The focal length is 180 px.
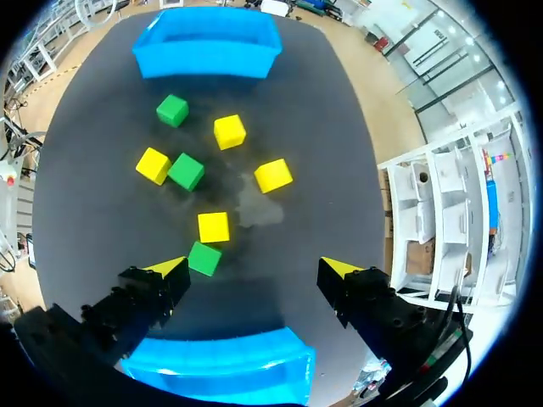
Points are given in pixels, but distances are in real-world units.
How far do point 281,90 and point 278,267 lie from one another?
10.77 inches

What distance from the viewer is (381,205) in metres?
0.28

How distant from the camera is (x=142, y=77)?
0.679ft

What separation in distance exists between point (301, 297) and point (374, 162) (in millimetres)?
271

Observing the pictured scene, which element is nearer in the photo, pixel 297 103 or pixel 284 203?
pixel 284 203

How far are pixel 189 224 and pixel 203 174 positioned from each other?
2.44 inches

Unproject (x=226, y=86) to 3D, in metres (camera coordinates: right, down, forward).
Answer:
(-0.054, -0.175, 0.240)

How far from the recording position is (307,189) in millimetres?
243

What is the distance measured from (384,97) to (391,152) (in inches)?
30.14

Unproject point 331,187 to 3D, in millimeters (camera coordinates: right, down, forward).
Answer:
(105, -15, 254)

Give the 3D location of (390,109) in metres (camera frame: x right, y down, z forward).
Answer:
(1.478, -1.009, 1.461)

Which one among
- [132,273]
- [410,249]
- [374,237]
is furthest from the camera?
[410,249]

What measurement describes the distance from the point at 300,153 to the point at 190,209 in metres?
0.17

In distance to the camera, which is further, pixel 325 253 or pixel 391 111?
pixel 391 111

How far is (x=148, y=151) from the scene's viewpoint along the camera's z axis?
171 mm

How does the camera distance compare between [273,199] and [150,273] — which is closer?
[150,273]

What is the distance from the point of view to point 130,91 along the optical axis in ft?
0.65

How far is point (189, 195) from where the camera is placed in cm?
20.4

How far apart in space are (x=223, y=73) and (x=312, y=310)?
397mm

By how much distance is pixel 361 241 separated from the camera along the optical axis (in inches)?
10.01

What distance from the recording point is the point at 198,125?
220 mm

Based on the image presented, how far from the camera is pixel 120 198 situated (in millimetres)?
180

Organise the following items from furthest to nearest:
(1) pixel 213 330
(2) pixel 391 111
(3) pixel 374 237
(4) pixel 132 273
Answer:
(2) pixel 391 111 → (3) pixel 374 237 → (1) pixel 213 330 → (4) pixel 132 273
